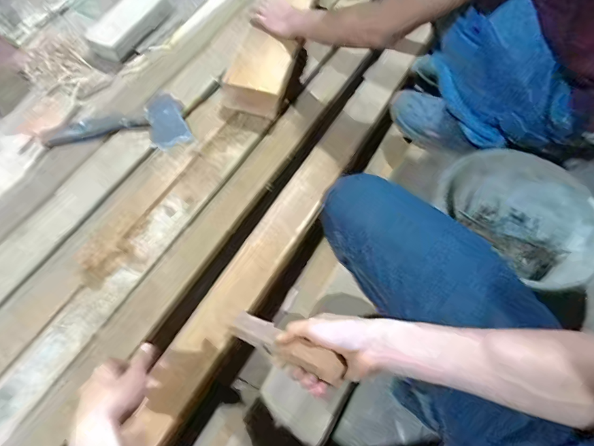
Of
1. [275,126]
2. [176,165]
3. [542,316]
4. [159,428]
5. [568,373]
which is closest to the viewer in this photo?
[568,373]

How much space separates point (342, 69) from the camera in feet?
3.35

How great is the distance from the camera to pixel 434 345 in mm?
428

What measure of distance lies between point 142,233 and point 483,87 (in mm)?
675

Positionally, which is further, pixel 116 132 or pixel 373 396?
pixel 116 132

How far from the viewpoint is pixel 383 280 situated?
0.51 metres

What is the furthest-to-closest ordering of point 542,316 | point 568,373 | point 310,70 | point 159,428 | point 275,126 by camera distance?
1. point 310,70
2. point 275,126
3. point 159,428
4. point 542,316
5. point 568,373

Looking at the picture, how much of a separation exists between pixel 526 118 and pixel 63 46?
3.906 feet

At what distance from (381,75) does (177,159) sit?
59.4 centimetres

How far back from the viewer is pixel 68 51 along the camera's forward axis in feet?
3.72

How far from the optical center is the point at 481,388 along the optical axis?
41.1 centimetres

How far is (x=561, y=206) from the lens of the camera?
30.55 inches

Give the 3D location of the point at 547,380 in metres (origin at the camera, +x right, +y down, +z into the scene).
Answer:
(0.238, 0.150, 0.385)

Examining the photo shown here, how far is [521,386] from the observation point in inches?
15.49

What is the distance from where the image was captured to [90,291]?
25.73 inches

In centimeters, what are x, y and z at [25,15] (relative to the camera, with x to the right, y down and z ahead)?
(-82.4, -62.9, 122.3)

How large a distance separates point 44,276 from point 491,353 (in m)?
0.66

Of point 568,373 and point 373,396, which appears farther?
point 373,396

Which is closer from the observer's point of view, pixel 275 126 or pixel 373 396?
pixel 373 396

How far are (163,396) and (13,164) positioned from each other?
628 mm

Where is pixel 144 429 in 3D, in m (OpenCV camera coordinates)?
(-0.216, 0.293, 0.572)

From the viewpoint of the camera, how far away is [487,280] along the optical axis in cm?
46.9

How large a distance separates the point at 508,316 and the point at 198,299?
46.5 centimetres
